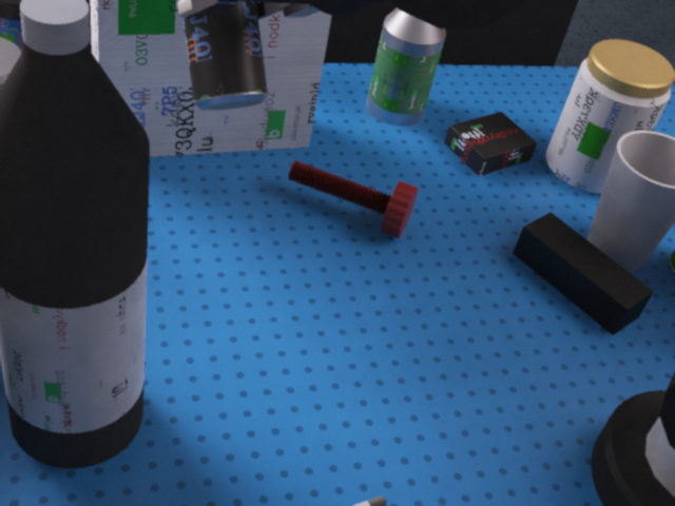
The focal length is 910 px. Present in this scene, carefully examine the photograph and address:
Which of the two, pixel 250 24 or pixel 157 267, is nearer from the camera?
pixel 250 24

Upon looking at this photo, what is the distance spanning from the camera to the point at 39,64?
16.52 inches

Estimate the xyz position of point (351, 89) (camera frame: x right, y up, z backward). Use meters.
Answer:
(0.015, 0.175, -0.972)

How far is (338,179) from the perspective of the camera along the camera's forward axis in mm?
805

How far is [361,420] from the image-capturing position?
2.172 feet

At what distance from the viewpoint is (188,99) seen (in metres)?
0.805

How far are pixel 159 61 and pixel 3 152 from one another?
0.353m

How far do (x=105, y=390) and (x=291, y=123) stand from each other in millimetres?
381

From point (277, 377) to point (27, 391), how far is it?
0.193 m

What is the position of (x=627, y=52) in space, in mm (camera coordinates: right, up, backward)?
(272, 188, -857)

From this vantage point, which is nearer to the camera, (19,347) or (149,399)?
(19,347)

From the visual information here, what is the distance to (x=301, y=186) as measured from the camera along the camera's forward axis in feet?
2.763

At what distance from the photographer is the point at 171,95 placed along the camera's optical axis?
0.796 meters

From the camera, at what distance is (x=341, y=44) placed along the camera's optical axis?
4.165ft

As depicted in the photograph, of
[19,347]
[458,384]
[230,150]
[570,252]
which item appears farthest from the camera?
[230,150]

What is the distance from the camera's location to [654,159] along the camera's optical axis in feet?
2.667

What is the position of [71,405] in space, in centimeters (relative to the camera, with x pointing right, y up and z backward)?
(-16.0, -9.2, -55.0)

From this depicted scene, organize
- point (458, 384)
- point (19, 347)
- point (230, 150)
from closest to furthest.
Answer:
point (19, 347) → point (458, 384) → point (230, 150)

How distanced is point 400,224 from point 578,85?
9.06 inches

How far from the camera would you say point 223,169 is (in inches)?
33.13

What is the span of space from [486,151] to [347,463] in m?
0.379

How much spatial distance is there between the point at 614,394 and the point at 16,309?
45.8 centimetres

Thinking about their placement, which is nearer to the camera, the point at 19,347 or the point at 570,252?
the point at 19,347
